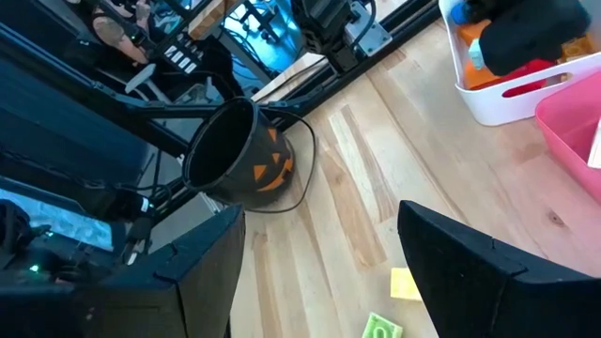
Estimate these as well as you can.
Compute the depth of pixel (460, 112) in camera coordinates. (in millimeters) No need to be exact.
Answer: 413 mm
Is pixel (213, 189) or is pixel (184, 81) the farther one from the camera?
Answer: pixel (184, 81)
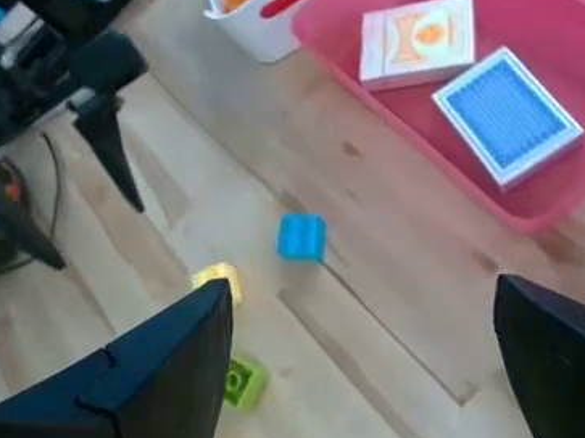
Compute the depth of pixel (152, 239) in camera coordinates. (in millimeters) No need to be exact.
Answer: 497 mm
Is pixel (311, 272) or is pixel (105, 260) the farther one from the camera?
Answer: pixel (105, 260)
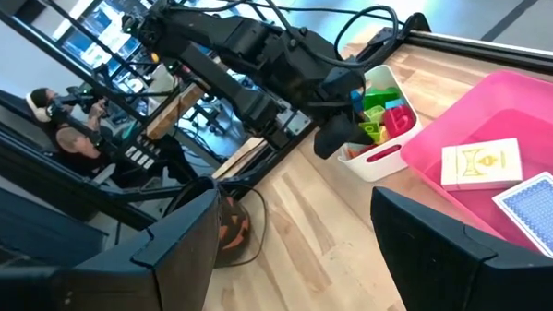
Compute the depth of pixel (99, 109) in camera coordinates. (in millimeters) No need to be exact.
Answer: 1877 mm
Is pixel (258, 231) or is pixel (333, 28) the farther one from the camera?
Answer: pixel (333, 28)
